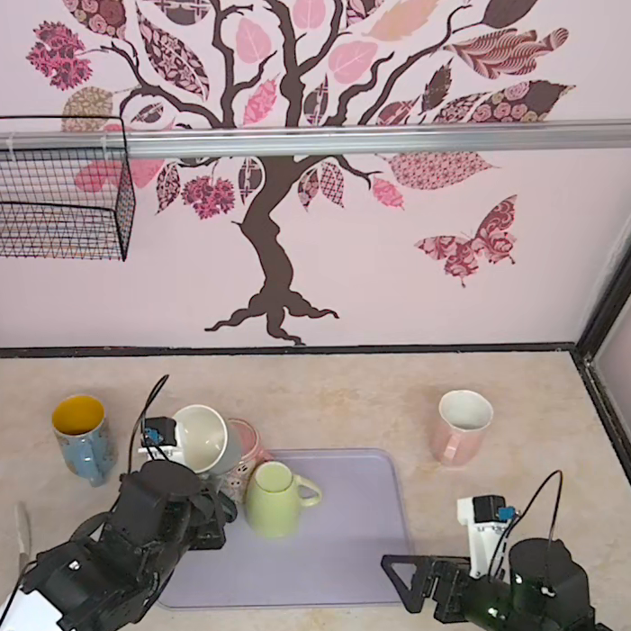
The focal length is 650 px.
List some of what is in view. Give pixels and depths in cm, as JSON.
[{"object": "pink patterned mug", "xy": [457, 433], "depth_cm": 98.7}, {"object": "blue butterfly mug", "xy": [85, 441], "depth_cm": 98.4}]
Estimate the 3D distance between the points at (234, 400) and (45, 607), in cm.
68.9
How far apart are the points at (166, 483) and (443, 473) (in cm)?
62.4
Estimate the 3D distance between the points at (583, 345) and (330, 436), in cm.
54.1
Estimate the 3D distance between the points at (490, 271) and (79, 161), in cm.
71.9
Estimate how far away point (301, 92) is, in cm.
91.4
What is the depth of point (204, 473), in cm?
76.7
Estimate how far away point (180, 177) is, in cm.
101.3
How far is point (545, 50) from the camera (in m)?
0.868
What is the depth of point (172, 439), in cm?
67.4
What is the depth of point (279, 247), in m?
1.125
